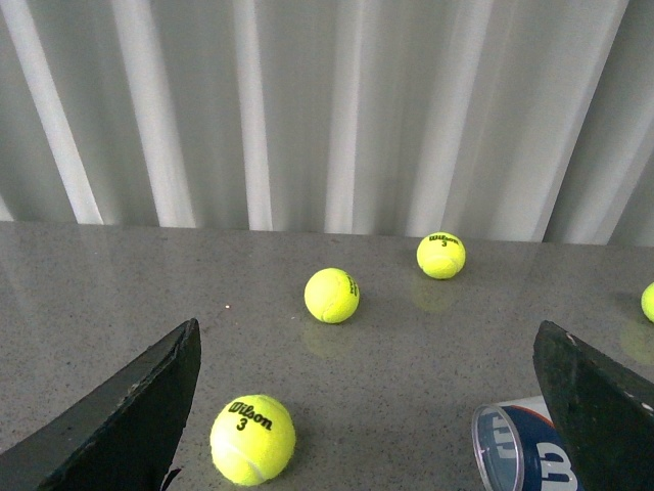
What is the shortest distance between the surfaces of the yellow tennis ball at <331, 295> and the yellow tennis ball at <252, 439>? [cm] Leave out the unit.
15.4
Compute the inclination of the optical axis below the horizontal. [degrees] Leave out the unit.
30
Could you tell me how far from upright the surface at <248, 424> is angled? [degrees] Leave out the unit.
78
